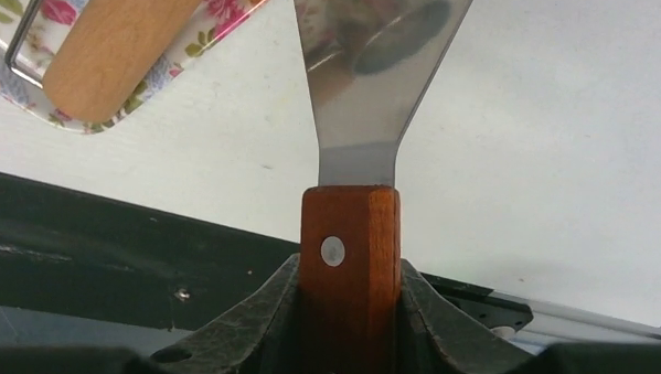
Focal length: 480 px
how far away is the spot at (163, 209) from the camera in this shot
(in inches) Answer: 11.6 in
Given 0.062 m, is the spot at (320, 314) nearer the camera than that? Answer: no
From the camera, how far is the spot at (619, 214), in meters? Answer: 0.323 m
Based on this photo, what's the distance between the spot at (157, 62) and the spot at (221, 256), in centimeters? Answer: 15.0 cm
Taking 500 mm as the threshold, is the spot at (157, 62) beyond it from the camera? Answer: no
